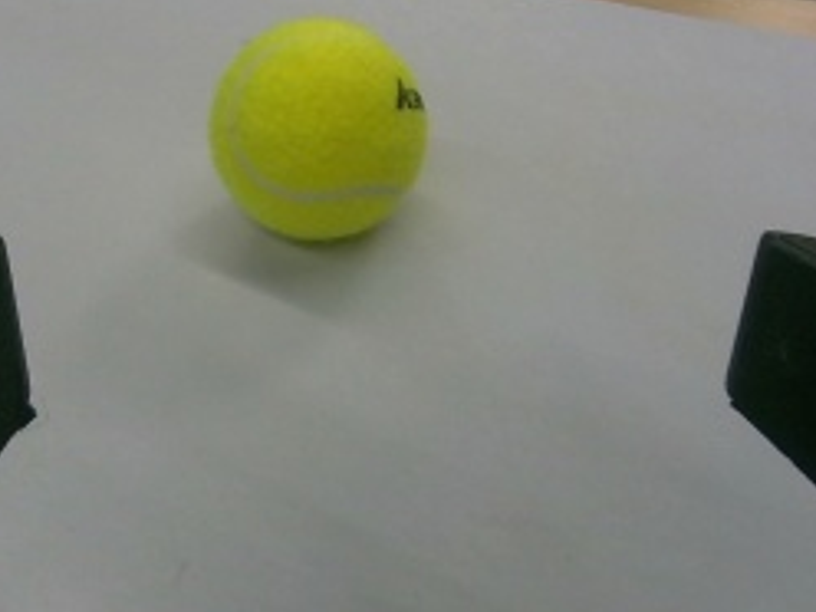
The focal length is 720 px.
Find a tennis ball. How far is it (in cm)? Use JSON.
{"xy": [317, 116], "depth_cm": 19.1}
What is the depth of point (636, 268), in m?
0.220
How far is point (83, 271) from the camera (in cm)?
22.7
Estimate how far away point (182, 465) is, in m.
0.177
